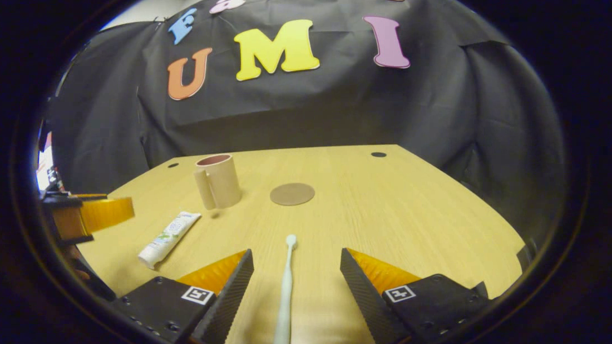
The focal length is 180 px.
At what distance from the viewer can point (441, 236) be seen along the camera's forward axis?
0.604 feet

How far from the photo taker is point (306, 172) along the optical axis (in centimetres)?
45.2

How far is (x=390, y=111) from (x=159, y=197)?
822 mm

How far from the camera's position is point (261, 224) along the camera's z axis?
0.854 feet

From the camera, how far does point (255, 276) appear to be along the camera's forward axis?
16.4 centimetres

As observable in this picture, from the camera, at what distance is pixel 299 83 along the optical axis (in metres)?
0.59

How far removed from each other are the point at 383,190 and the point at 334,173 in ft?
0.45

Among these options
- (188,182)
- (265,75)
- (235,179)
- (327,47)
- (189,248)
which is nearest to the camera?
(189,248)

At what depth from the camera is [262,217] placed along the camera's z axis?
0.919 ft

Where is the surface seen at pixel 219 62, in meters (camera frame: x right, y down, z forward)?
(-0.389, -0.576, 0.599)

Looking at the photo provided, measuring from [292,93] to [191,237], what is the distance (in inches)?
23.94

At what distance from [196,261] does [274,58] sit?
76.0cm

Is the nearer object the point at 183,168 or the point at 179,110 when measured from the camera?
the point at 183,168

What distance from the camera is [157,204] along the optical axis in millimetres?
323

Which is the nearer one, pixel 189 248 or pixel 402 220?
pixel 189 248

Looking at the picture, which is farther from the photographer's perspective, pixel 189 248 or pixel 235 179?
pixel 235 179

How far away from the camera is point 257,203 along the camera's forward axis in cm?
32.1

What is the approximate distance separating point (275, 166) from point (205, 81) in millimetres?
613

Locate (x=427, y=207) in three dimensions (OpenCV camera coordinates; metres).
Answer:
(0.214, 0.070, 0.257)

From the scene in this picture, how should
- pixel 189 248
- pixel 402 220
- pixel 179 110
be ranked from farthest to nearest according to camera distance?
pixel 179 110 → pixel 402 220 → pixel 189 248

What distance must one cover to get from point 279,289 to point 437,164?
0.78 m

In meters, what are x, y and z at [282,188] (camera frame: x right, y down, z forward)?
(-0.048, 0.040, 0.373)

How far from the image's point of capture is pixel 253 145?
0.72 m
